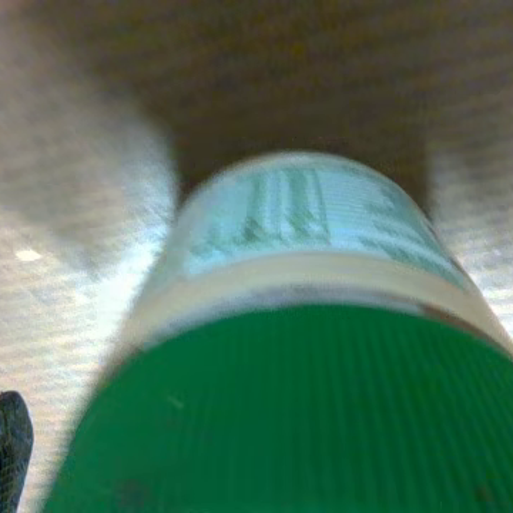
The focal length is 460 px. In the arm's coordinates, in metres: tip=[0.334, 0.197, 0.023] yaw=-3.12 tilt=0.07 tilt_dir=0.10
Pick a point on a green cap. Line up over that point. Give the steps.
Green cap: pixel (319, 408)
Going straight down, the gripper lands at: (262, 327)
Error right in the picture ≈ 0.010 m
Error up in the picture ≈ 0.038 m, ignoring height (the point only appears below the landing spot because of the viewpoint)
Picture right, in the arm's axes = (cos(yaw), sin(yaw)) = (cos(-3.12), sin(-3.12)) = (-1.000, -0.022)
Picture up, in the arm's axes = (-sin(yaw), cos(yaw)) = (0.022, -1.000)
Move = error right × picture right + error up × picture up = 0.010 × (-1.000, -0.022) + 0.038 × (0.022, -1.000) = (-0.009, -0.038) m
Target = tip + move = (0.334, 0.197) + (-0.009, -0.038) = (0.325, 0.159) m
Distance to move = √((-0.009)² + (-0.038)²) = 0.039 m
Lined up before the move (within 0.02 m)? 0.039 ≥ 0.02, so no
